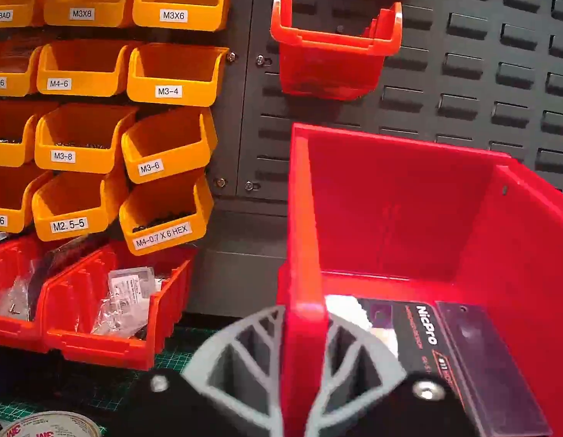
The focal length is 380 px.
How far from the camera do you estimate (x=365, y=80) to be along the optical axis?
12.09 inches

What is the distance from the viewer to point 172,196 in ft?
1.513

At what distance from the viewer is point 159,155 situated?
38.1 cm

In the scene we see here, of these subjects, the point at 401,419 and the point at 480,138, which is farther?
the point at 480,138

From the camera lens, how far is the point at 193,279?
45.6cm

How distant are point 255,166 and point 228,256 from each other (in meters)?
0.115

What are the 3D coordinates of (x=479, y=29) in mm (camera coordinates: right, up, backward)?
(246, 234, -425)

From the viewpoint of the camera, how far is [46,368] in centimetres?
41.9

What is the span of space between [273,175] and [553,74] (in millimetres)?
389

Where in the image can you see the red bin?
(497, 279)

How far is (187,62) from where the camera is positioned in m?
0.428

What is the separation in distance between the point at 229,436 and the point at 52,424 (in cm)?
33.0

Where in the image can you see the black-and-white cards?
(460,365)

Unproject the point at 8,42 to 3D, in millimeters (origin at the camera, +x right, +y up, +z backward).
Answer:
(-339, 216, -411)

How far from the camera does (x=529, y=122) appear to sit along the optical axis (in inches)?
17.67

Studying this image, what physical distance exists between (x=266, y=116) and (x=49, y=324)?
12.41 inches

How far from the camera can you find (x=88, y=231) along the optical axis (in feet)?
1.278

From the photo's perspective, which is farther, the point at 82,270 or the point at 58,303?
the point at 82,270

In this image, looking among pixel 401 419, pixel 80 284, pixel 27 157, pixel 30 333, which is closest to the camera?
pixel 401 419
